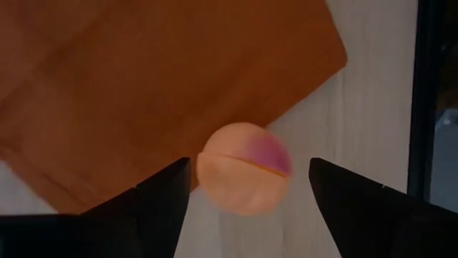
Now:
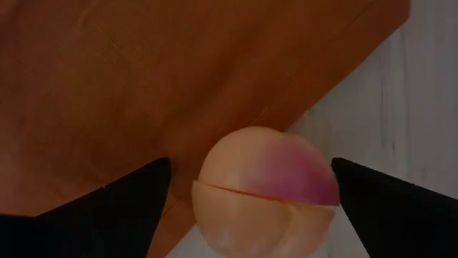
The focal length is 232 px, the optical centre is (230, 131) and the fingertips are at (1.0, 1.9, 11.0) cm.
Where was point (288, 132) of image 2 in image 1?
[266, 129]
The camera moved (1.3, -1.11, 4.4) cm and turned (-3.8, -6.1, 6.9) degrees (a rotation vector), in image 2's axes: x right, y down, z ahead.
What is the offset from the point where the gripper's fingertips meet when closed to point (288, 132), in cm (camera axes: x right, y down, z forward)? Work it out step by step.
In image 1: (266, 129)
Lens distortion: small, but the parallax is too slight for a reliable depth
Depth ≈ 10.8 cm
Right of the camera = (x − centre x) × depth / focal length = (288 − 230) × 10.8 / 232 = 2.7 cm
Down from the camera = (y − centre y) × depth / focal length = (132 − 131) × 10.8 / 232 = 0.0 cm
From the fingertips = (right, down, depth) − fingertips = (2.7, 0.0, 10.8) − (1.0, 1.9, 11.0) = (1.7, -1.9, -0.2) cm
Between the fingers? maybe
